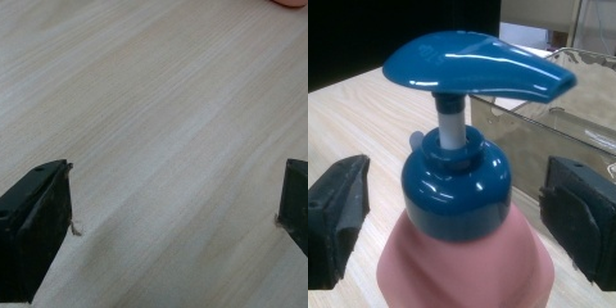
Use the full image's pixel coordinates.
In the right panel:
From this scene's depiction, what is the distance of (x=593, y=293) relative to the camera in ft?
0.622

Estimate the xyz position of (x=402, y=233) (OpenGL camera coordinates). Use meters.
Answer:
(-0.024, -0.031, -0.109)

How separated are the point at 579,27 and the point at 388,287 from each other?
1801mm

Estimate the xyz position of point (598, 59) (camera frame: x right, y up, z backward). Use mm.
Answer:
(142, 99, -310)

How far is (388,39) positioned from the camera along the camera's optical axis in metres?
1.186

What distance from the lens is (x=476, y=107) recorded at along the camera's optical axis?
24.6 centimetres

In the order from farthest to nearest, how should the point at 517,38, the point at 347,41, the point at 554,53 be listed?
the point at 517,38
the point at 347,41
the point at 554,53

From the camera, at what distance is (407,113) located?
384 mm

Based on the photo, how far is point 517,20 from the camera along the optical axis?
187.1cm

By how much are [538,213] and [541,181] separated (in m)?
0.029

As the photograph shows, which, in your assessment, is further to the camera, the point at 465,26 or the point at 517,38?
the point at 517,38

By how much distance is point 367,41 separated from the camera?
3.631 feet

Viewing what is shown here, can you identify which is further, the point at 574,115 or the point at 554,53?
the point at 574,115

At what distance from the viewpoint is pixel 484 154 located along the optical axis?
89 millimetres

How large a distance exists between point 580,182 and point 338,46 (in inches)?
44.74

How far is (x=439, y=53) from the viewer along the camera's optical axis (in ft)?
0.202

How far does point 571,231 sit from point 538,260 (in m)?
0.038

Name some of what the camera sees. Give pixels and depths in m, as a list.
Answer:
- pink pump bottle (466,269): 0.095 m
